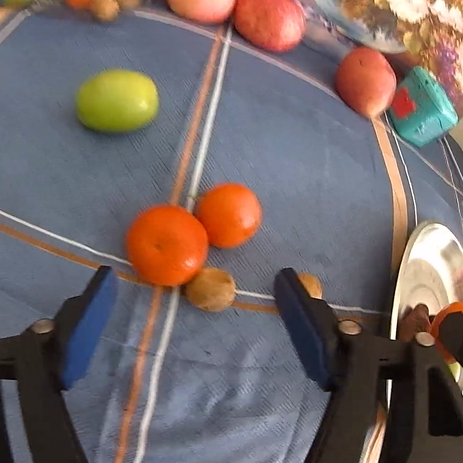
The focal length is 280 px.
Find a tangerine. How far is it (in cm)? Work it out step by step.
Location: (166, 242)
Endpoints: (137, 216), (195, 274)
Apparent span = sqrt((195 - 137)^2 + (274 - 216)^2) = 82 px
Actual span ≈ 3.8 cm
Depth = focal length * actual span / apparent span = 280 * 3.8 / 82 = 13.0 cm
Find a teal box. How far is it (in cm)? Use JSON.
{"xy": [422, 112], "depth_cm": 25.6}
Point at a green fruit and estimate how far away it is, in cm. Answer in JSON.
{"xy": [118, 100], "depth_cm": 15.1}
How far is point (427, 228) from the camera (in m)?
0.193
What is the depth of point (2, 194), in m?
0.136
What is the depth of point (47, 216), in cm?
14.0
